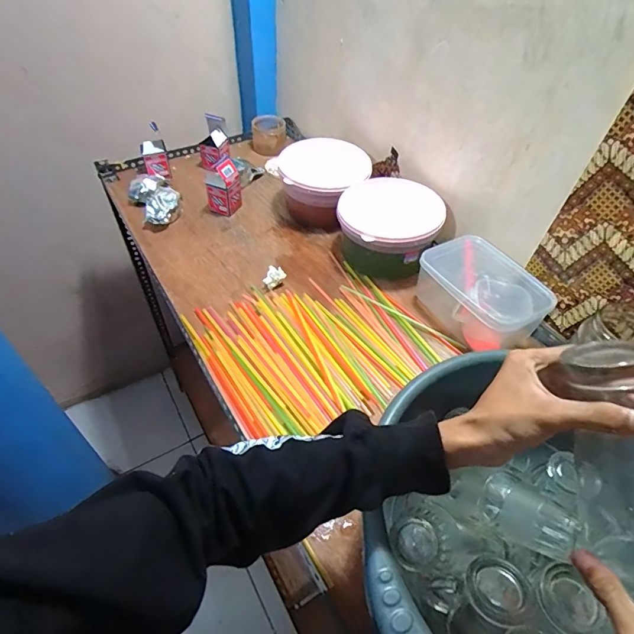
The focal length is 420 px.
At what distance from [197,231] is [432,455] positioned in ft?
2.365

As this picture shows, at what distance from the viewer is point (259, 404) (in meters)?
0.602

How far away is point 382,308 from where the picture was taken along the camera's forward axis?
2.434 feet

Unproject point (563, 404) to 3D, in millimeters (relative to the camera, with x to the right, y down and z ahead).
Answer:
(162, 58, 276)

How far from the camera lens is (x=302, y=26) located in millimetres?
995

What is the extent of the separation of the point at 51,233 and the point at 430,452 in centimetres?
112.9

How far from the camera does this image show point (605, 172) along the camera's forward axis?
54.6cm

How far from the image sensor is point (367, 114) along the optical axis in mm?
900

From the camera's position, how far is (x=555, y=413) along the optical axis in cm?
27.5

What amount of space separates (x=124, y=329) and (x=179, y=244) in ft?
2.430

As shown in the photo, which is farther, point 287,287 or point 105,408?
point 105,408

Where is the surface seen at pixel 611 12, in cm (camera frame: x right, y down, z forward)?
(33.9, -35.0, 48.1)

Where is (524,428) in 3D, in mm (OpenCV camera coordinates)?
(142, 76, 286)

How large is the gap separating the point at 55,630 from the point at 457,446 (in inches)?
10.22

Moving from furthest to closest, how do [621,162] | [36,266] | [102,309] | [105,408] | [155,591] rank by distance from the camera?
[105,408], [102,309], [36,266], [621,162], [155,591]

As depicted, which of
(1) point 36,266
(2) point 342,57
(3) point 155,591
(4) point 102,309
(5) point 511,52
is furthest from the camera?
(4) point 102,309

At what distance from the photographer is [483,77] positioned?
641 mm

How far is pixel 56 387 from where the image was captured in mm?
1544

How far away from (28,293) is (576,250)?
1.424m

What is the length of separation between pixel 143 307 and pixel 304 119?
2.608ft

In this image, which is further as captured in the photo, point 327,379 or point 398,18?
point 398,18

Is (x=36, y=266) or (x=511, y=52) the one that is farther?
(x=36, y=266)

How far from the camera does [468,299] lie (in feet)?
2.068
